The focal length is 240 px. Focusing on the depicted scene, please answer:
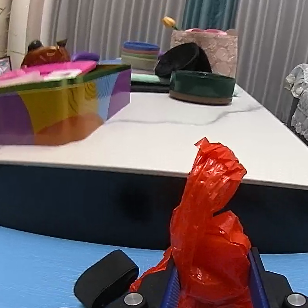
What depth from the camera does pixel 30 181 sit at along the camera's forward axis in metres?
0.244

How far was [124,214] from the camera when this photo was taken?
0.788 ft

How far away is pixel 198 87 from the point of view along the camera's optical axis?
0.487 metres

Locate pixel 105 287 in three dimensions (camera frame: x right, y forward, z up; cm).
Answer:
(-4.5, 17.1, -10.3)

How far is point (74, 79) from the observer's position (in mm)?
251

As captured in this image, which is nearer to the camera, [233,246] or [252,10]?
[233,246]

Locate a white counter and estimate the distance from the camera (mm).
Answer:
[157,134], 302 mm

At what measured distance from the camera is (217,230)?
9.9cm

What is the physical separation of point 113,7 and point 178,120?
76.39 inches

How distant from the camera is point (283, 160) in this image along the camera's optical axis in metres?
0.250

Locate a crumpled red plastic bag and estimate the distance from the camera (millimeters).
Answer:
(212, 275), 98 millimeters

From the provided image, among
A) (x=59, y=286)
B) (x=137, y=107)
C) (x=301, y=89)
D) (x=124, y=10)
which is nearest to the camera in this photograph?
(x=59, y=286)

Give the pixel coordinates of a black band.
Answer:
(107, 284)

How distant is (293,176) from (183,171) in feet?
0.366

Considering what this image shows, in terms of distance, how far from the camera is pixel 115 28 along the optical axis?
1.877m

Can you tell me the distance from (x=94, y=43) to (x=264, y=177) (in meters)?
2.114

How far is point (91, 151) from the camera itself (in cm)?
25.3

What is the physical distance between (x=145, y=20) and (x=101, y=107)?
1.828 metres

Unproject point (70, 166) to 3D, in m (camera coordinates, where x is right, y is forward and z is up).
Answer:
(-0.083, 0.229, -0.010)

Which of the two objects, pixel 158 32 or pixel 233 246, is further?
pixel 158 32
